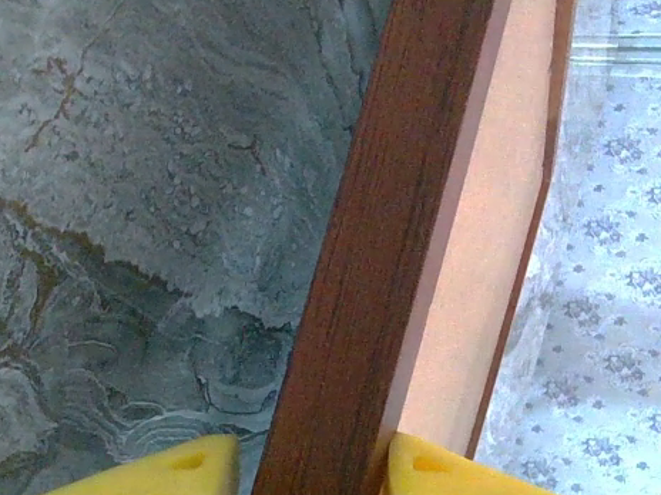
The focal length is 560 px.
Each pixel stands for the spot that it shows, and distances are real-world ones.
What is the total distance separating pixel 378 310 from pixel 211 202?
0.308 ft

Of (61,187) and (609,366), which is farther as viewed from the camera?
(609,366)

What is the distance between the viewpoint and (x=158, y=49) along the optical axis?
0.137 metres

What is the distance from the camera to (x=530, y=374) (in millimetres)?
722

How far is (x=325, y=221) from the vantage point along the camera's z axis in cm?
22.1

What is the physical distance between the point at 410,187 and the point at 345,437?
0.125 ft

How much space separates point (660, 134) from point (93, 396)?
2.675 feet

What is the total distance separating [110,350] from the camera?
142 millimetres

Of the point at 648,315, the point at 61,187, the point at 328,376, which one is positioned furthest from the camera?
the point at 648,315

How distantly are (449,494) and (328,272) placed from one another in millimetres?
35

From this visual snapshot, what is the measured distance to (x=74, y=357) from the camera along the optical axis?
0.436 feet

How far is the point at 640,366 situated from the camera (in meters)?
0.727

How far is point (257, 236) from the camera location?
18.6cm

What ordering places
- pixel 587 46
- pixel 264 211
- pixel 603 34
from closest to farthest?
1. pixel 264 211
2. pixel 587 46
3. pixel 603 34

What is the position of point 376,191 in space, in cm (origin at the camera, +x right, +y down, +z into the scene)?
(0.7, -0.9, 8.7)

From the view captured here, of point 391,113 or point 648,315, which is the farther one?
point 648,315

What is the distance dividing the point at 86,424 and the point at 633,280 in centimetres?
75.8

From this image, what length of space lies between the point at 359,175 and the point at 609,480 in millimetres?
784

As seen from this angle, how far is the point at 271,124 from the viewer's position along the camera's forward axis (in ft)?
0.589

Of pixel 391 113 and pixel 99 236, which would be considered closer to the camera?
pixel 391 113

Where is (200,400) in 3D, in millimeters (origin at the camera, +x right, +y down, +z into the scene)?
(-42, 50, 178)

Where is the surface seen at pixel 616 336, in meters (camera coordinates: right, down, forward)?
(0.370, 0.116, 0.745)

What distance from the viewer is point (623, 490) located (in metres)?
0.712
